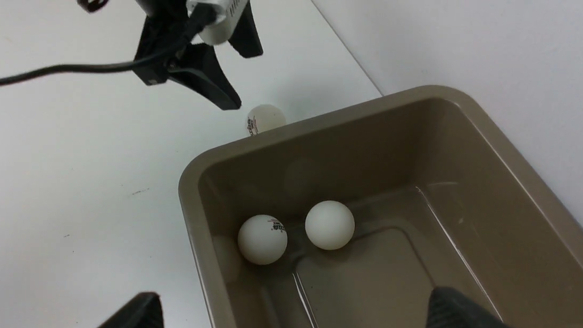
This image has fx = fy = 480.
<question>narrower than 70 mm, the white ball @ (329, 225)?</question>
<answer>Yep</answer>
<question>Estimate the camera's range to the white ball @ (329, 225). In millimeters, please. Digits only.</question>
<answer>374</answer>
